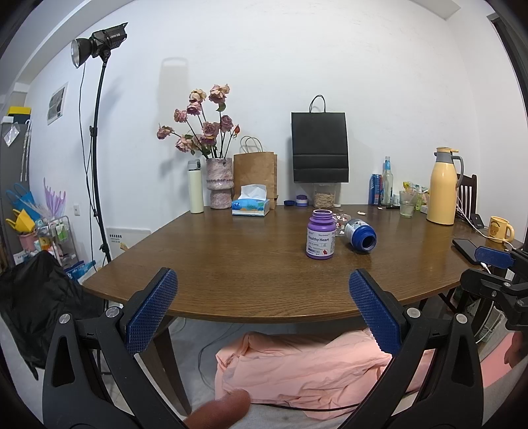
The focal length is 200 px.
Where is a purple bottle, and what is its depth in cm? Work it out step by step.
Location: (320, 239)
Edges: (319, 259), (323, 209)
Apparent size = √((323 - 319)² + (259 - 209)²) = 50 px
Physical size ≈ 10.9 cm
Distance = focal length · physical size / apparent size = 200 · 10.9 / 50 = 43.6 cm
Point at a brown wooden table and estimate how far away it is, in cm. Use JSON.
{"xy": [231, 257], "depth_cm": 44.4}
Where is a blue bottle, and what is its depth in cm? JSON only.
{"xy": [361, 234], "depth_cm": 42.7}
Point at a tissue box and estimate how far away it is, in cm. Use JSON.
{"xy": [251, 207], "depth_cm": 79.8}
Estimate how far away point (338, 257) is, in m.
0.43
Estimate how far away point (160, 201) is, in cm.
107.8
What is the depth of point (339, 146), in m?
0.84
